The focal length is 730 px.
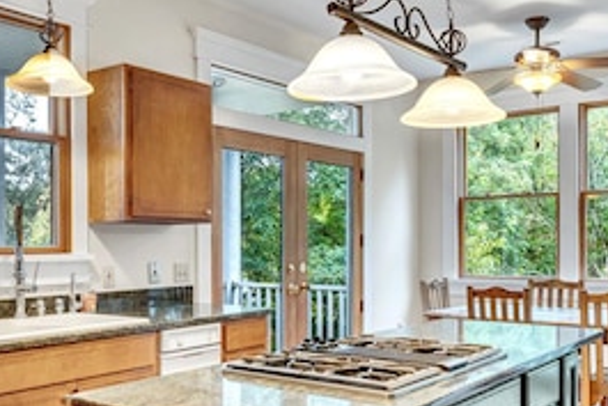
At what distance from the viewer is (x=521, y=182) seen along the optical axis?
6.22 metres

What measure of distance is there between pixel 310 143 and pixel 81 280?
2.21 metres

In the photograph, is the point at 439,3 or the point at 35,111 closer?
the point at 35,111

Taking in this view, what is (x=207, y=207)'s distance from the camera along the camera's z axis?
4.02 m

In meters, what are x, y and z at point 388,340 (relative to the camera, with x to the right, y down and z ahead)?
(0.29, 0.47, 2.47)

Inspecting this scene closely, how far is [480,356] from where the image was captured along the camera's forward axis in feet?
7.00

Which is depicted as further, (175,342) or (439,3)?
(439,3)

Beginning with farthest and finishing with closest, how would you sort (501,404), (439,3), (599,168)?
(599,168) > (439,3) > (501,404)

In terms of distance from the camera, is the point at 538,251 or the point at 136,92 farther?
the point at 538,251

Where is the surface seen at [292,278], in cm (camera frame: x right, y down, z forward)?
(-8, 54, 514)

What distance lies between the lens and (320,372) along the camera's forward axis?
1.92 metres

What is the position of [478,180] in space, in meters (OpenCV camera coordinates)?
(1.54, -0.19, 6.47)

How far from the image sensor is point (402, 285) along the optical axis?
6433 mm

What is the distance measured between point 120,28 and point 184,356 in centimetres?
180

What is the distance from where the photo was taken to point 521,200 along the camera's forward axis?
6214mm

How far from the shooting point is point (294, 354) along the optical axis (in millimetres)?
2189

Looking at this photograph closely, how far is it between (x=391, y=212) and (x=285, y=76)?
1.73 meters

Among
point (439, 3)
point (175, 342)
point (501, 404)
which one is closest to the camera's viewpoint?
point (501, 404)

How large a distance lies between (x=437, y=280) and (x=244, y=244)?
233 cm

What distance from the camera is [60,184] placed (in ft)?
12.0

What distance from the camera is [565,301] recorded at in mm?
5176

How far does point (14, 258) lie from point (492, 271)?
4239 mm

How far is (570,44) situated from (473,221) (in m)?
1.69
